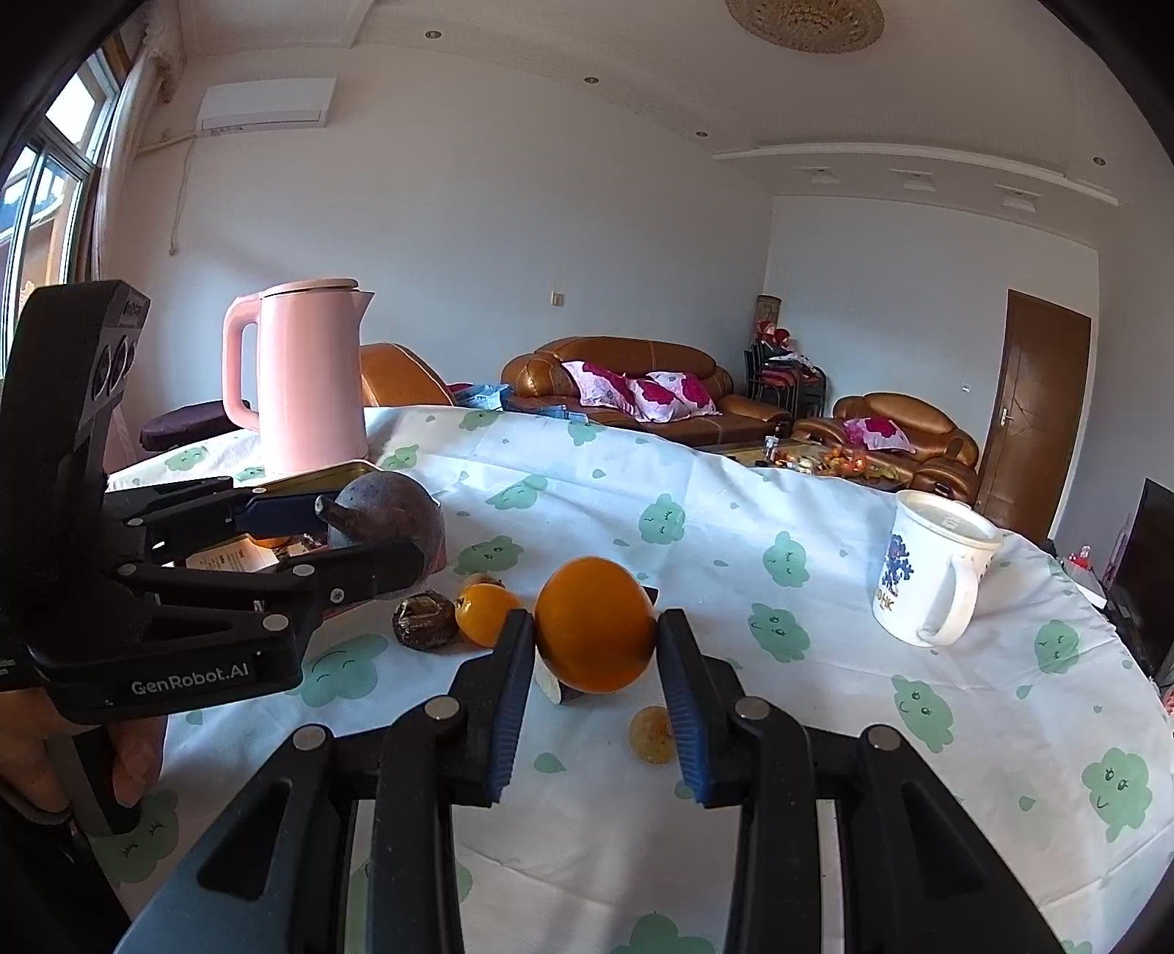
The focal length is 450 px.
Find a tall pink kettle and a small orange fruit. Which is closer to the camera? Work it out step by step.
Tall pink kettle: at (307, 415), depth ≈ 41.4 cm
Small orange fruit: at (483, 604), depth ≈ 23.6 cm
Compare the depths: 23.6 < 41.4
Closer: small orange fruit
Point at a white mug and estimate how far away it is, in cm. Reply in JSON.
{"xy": [943, 548], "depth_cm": 23.5}
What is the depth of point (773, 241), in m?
3.891
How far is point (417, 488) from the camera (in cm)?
16.8
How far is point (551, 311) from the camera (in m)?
2.883
